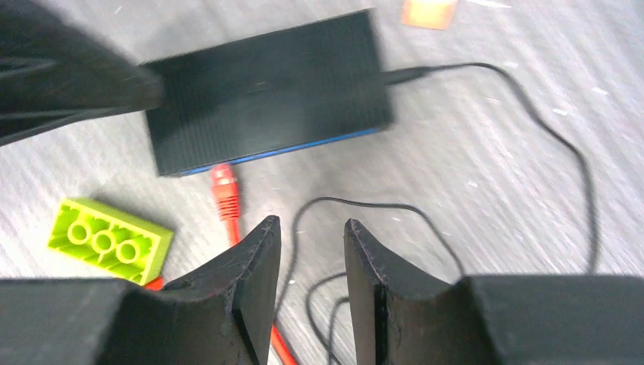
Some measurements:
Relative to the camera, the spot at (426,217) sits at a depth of 20.8 cm.
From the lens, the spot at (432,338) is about 4.6 cm away.
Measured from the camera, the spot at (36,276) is 21.7 cm away.
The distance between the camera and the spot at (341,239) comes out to 21.0 cm.
